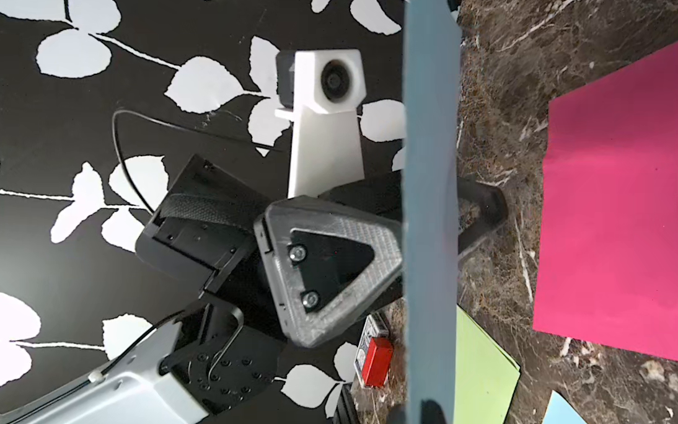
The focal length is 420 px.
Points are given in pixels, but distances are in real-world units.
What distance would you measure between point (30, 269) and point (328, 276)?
2.147ft

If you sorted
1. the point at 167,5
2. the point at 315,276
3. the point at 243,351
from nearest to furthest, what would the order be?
1. the point at 315,276
2. the point at 243,351
3. the point at 167,5

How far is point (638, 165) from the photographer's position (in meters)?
0.278

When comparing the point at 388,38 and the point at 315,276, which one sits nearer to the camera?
the point at 315,276

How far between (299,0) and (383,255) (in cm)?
58.7

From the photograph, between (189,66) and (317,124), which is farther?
(189,66)

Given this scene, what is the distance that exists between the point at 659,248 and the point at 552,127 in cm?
15.9

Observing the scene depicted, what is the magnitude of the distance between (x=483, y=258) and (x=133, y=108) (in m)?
0.541

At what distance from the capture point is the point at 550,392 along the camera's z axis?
0.326m

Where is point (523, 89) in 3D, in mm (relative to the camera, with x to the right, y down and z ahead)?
(210, -129, 438)

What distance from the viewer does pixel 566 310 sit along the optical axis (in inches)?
12.72

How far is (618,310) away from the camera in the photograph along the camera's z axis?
27.5cm

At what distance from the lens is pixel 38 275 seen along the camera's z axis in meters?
0.692

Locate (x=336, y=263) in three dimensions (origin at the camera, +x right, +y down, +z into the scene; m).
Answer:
(0.000, 0.022, 0.198)

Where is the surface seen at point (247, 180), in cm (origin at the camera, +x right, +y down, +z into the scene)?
(-14.2, -5.0, 71.4)

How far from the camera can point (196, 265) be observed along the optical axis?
0.265 m

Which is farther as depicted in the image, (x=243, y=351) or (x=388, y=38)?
(x=388, y=38)

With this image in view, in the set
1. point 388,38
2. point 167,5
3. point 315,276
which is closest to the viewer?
point 315,276

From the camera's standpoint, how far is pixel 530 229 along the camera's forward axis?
0.385 meters

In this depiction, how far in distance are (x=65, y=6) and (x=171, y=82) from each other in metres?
0.154

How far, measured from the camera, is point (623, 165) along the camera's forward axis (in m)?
0.291

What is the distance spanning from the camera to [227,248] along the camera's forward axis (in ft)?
0.875

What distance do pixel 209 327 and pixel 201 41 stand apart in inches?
19.82
